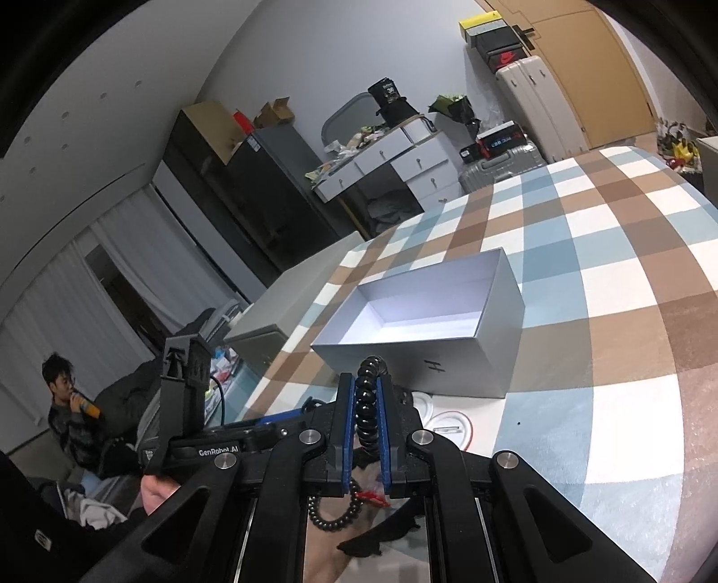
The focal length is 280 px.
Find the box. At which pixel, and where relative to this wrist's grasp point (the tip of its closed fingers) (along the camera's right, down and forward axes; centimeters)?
(494, 323), offset (8.1, -2.8, 3.5)

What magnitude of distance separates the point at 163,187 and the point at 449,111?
3.17m

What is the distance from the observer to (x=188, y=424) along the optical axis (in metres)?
0.17

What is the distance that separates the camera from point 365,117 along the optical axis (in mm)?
1712

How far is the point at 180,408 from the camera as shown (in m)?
0.17

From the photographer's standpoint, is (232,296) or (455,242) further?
(232,296)

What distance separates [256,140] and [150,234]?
2037mm

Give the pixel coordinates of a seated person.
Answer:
(72, 413)

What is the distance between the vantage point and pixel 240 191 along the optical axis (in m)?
2.12

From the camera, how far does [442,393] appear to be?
0.679 feet

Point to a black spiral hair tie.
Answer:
(368,395)

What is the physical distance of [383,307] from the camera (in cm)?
33.1

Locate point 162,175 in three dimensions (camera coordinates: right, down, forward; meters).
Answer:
(-2.410, -1.598, 2.306)

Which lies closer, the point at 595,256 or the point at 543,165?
the point at 595,256

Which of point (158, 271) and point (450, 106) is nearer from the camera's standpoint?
point (450, 106)

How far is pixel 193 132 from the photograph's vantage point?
1807 millimetres

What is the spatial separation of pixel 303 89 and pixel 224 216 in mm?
1476

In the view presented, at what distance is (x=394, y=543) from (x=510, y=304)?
189 mm

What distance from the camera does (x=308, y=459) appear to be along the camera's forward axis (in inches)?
2.83

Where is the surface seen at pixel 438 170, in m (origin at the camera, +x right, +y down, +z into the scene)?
(0.439, -0.854, 1.490)
